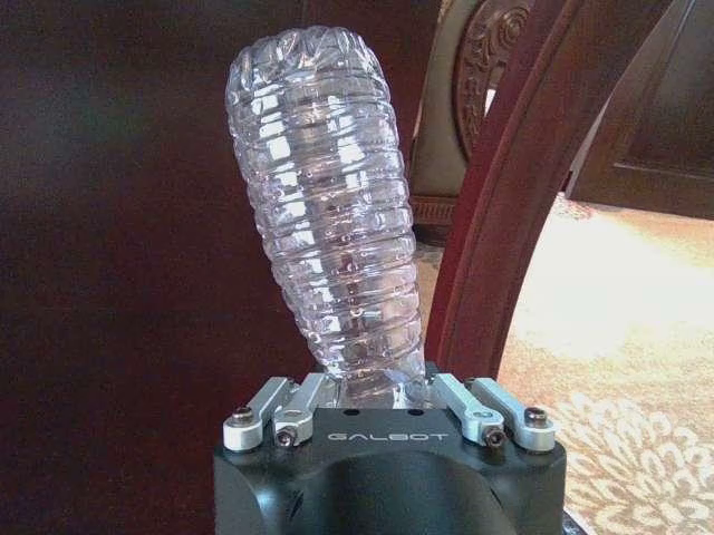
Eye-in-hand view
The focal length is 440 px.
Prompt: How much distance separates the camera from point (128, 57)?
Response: 51.2 cm

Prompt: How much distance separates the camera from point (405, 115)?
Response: 64.0 cm

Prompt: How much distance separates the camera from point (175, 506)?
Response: 46.9 cm

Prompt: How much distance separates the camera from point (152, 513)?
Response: 46.4 cm

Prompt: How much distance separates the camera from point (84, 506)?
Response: 46.1 cm

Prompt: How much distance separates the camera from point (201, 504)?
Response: 47.5 cm

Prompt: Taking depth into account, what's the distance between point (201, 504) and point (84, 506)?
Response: 12.1 cm

